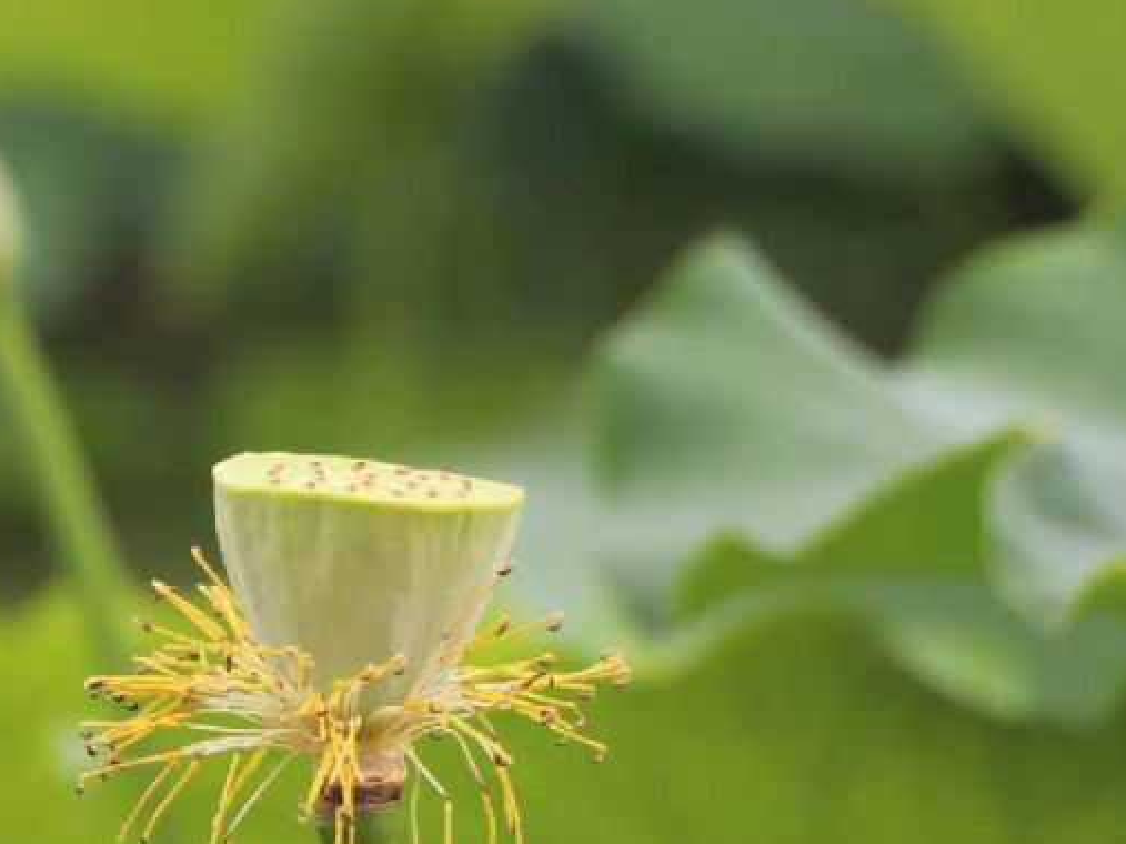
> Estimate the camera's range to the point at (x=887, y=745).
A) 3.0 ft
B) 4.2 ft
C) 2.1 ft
B) 4.2 ft
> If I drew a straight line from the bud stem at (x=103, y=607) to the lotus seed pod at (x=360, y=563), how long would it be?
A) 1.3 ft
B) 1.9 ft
A) 1.3 ft
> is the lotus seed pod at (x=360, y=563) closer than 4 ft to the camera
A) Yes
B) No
A) Yes
